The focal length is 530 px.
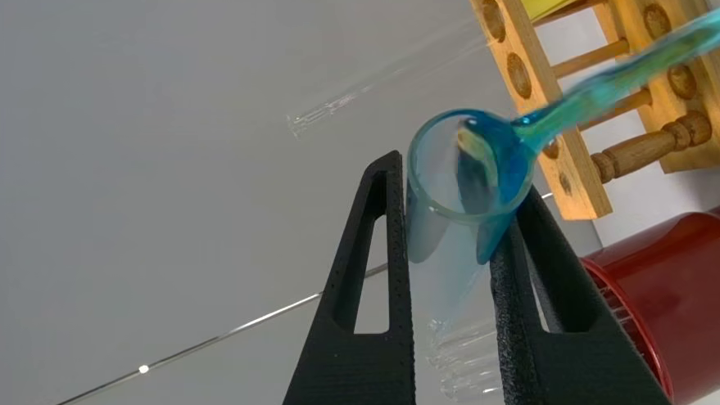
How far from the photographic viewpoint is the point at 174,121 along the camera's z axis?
0.444m

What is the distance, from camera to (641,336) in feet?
0.718

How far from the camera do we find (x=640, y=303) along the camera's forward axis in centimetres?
21.5

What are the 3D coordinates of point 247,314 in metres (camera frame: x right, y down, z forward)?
(-0.090, 0.091, 0.442)

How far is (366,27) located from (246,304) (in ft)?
0.822

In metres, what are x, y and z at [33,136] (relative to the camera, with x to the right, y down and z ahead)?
(-0.263, -0.054, 0.445)

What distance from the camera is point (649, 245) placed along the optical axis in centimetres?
23.7

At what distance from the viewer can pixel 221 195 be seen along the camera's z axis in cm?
44.3

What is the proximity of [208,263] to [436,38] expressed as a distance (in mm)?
266

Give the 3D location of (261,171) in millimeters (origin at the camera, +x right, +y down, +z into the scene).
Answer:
(-80, -26, 442)

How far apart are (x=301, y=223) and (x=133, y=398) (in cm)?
19.6

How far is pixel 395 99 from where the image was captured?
439 millimetres

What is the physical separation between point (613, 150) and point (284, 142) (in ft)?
0.902

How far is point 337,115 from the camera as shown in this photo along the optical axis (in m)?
0.440

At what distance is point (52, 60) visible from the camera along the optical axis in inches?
17.51

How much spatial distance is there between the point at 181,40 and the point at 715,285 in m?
0.413

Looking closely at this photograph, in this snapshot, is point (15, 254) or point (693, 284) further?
point (15, 254)

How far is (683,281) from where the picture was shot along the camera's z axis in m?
0.218

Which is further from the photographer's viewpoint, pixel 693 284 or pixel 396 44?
pixel 396 44

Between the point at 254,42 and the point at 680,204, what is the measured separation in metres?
0.340
